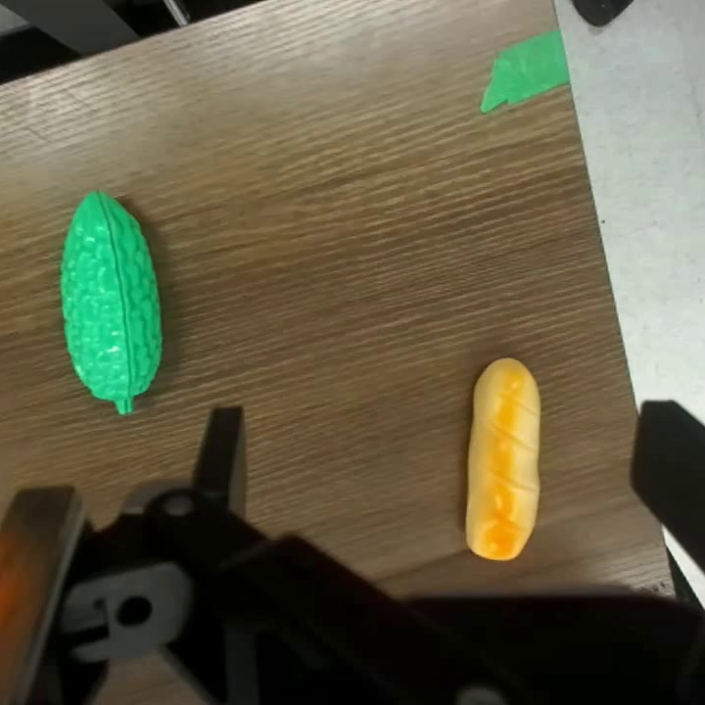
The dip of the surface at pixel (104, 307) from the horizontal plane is 7 deg.
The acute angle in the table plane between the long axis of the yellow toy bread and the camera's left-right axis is 88 deg.
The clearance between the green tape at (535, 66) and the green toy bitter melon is 6.4 in.
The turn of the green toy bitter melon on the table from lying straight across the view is 87 deg.
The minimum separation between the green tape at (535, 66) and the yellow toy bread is 4.5 in.
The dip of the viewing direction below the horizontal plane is 77 deg.
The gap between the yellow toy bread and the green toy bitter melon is 5.9 in.
